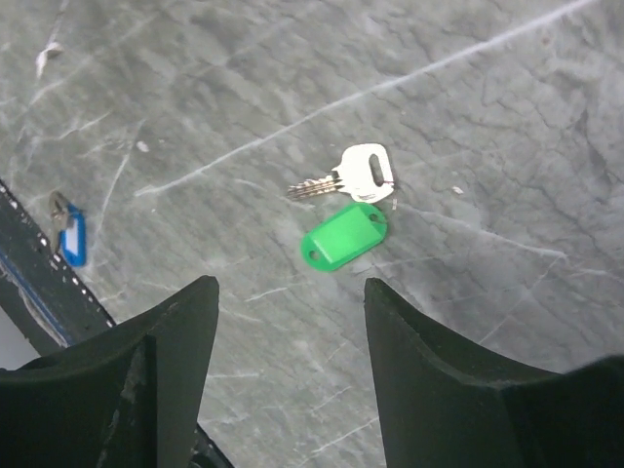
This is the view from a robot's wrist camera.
In a straight line, how far is the green key at x=345, y=235 from the fingertips? Reply in plain English.
Answer:
That's about 56mm.
